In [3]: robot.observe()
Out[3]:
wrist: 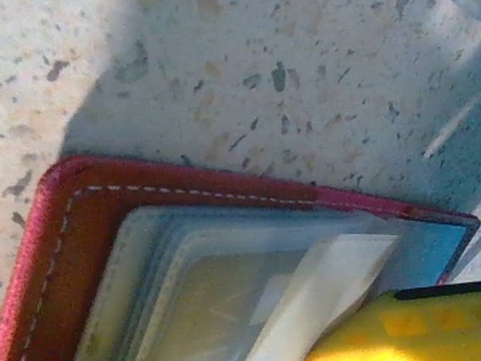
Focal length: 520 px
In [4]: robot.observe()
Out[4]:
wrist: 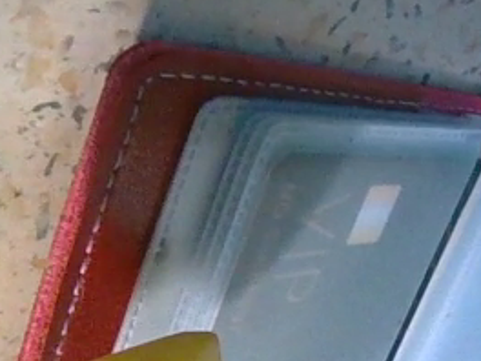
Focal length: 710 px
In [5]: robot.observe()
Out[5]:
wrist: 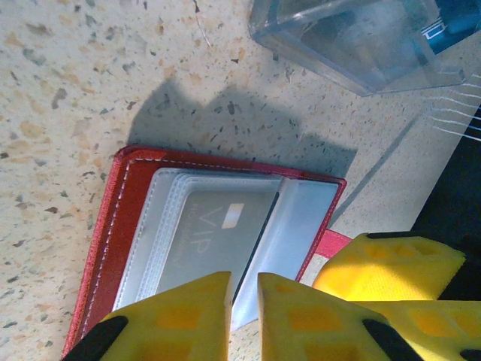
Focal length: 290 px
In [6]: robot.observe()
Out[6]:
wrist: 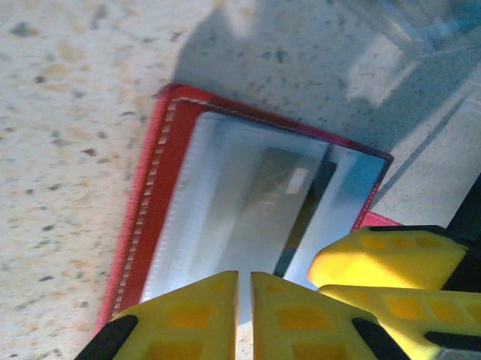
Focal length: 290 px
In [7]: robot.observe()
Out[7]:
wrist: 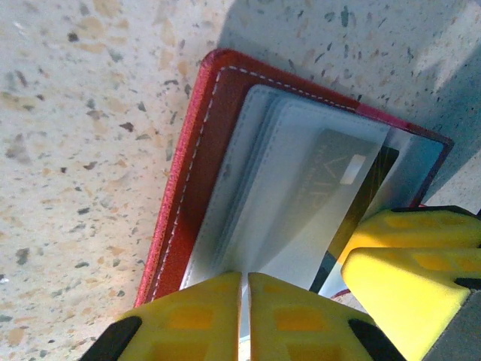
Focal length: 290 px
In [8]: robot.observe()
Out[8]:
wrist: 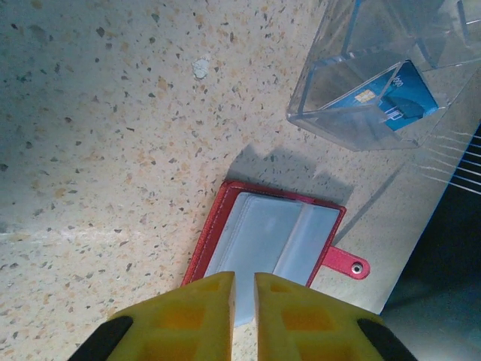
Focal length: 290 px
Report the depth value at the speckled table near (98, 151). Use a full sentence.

The range from the camera to the speckled table near (98, 151) is 10.6 centimetres.

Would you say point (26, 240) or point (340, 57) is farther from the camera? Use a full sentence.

Of point (26, 240) and point (340, 57), the one with the larger depth is point (340, 57).

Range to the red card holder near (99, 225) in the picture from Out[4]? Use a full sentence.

The red card holder near (99, 225) in the picture from Out[4] has a depth from the camera of 8.8 centimetres.

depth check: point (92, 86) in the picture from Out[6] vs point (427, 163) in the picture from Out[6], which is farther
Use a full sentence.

Comparing point (427, 163) in the picture from Out[6] and point (92, 86) in the picture from Out[6], the more distant object is point (427, 163) in the picture from Out[6].

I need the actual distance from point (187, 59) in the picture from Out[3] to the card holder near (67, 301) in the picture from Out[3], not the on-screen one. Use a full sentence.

Measured in 3D, the distance from point (187, 59) in the picture from Out[3] to the card holder near (67, 301) in the picture from Out[3] is 3.7 centimetres.

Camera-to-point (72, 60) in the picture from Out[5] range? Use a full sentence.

The estimated depth of point (72, 60) in the picture from Out[5] from the camera is 6.5 centimetres.

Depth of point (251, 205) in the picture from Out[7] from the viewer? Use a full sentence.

From the lens, point (251, 205) in the picture from Out[7] is about 8.0 centimetres away.

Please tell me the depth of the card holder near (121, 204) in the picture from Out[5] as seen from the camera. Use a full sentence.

The estimated depth of the card holder near (121, 204) in the picture from Out[5] from the camera is 8.2 centimetres.

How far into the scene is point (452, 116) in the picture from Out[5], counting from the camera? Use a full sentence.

The estimated depth of point (452, 116) in the picture from Out[5] from the camera is 38.4 centimetres.

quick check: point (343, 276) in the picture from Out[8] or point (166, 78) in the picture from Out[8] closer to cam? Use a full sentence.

When point (343, 276) in the picture from Out[8] and point (166, 78) in the picture from Out[8] are compared by distance to the camera, the closer is point (166, 78) in the picture from Out[8].

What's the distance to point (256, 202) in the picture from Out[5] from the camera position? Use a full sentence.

The estimated depth of point (256, 202) in the picture from Out[5] from the camera is 12.3 centimetres.

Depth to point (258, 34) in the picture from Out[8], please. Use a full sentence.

The camera depth at point (258, 34) in the picture from Out[8] is 13.3 centimetres.

